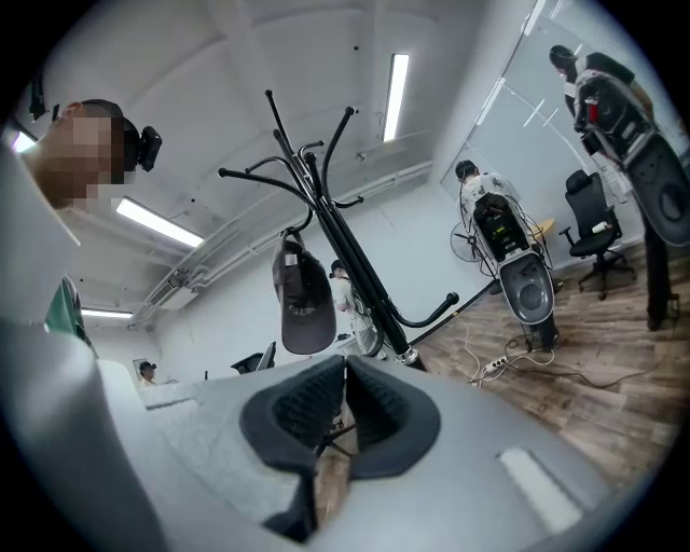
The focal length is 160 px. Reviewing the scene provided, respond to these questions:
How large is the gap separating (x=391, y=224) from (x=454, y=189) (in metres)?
1.550

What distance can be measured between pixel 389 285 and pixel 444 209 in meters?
2.043

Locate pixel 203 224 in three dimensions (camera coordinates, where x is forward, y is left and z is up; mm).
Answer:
(2456, 2747, 954)

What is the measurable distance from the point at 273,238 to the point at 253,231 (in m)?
0.626

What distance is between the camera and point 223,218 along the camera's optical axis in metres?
2.680

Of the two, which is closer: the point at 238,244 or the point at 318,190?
the point at 318,190

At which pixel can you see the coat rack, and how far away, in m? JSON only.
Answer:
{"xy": [348, 244], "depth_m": 0.339}

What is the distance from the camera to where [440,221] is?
2.961 m

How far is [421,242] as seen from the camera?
292.7 cm

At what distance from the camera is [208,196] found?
2.122 metres

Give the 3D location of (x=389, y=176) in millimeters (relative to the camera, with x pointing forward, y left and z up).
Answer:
(2684, -800, 1813)

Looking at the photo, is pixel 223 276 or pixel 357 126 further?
pixel 223 276

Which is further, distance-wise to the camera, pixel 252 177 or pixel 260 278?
pixel 260 278

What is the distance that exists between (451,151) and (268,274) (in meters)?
4.255

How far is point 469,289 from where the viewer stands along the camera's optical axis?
8.720 ft

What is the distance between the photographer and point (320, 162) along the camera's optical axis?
287.8 centimetres

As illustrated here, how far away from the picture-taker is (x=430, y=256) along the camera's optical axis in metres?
2.854

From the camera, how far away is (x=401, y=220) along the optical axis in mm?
3056

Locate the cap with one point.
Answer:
[303,304]
